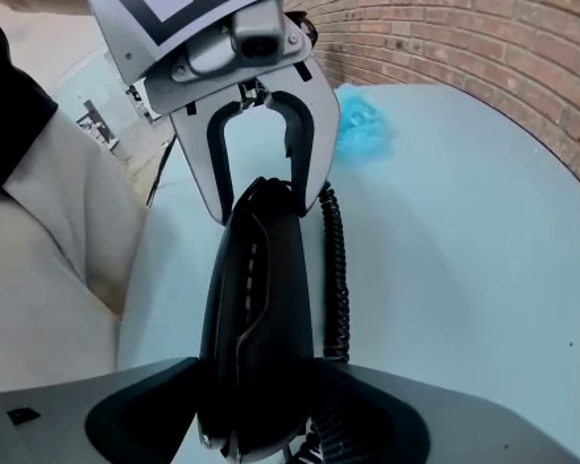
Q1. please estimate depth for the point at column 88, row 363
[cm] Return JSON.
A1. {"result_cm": 10}

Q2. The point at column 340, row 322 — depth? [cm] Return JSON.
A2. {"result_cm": 13}

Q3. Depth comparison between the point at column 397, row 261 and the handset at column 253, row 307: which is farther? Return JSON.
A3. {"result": "point at column 397, row 261"}

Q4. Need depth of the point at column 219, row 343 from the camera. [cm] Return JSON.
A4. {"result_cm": 7}

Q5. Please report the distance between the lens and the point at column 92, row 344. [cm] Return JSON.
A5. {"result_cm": 11}

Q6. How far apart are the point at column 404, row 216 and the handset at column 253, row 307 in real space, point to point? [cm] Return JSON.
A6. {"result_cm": 17}

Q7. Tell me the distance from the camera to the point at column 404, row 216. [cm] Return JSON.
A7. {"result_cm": 18}

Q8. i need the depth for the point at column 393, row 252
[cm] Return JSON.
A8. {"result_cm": 16}

